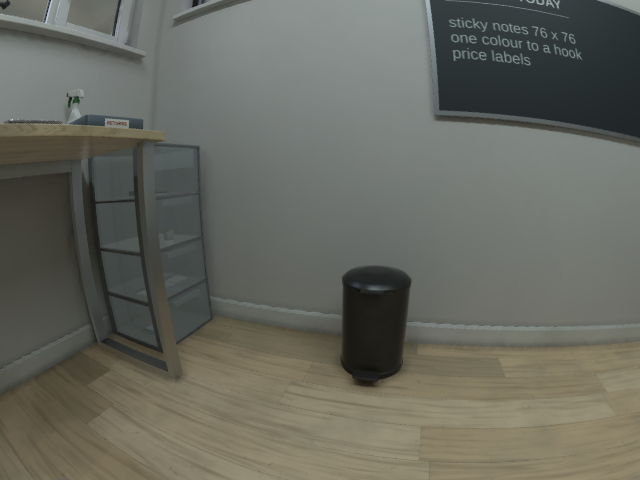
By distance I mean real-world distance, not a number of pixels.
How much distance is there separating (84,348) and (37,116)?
1053 mm

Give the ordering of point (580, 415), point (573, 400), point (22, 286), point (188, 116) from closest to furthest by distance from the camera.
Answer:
point (580, 415)
point (573, 400)
point (22, 286)
point (188, 116)

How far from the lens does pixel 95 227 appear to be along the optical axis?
1145mm

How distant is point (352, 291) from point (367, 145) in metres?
0.58

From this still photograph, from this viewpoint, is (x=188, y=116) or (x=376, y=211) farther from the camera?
(x=188, y=116)

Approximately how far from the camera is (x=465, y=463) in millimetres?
607

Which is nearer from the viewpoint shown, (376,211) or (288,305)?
(376,211)

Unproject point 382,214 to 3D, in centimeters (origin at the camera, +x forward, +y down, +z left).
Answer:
(122.1, -10.3, -25.2)

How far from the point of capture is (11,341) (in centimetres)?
73.1

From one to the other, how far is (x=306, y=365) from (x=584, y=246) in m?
1.28

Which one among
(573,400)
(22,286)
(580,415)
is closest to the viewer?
(580,415)

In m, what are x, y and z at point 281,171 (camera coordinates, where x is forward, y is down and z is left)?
(1.309, -0.297, 0.167)

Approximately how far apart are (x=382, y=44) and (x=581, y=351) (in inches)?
63.66

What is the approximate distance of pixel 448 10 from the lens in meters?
0.94

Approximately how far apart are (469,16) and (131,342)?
2067 millimetres

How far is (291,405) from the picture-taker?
0.90 metres

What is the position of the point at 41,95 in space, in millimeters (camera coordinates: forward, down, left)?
(798, -596, 1148)

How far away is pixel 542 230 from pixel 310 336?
1118mm

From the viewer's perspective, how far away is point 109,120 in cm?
69.4

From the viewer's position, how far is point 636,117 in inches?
29.83

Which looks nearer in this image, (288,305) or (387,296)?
(387,296)

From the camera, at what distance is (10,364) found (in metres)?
0.70

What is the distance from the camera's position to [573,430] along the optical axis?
0.60 m
